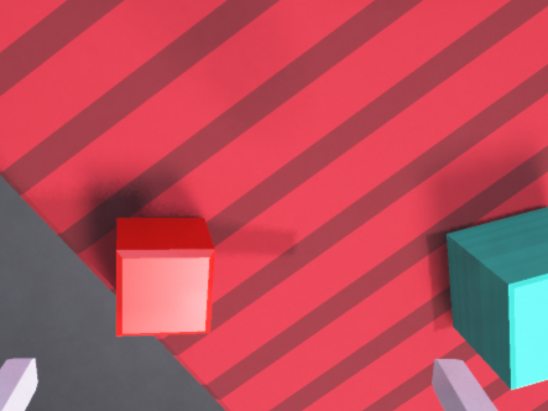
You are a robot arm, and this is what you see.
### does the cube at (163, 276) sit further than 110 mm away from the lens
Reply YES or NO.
YES

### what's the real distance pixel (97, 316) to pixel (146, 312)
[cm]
99.6 cm

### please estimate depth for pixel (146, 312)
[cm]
14.7 cm

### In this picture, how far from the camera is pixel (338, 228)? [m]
0.178 m

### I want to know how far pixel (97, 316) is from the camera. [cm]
108.3 cm

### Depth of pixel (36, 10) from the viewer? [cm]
13.9 cm

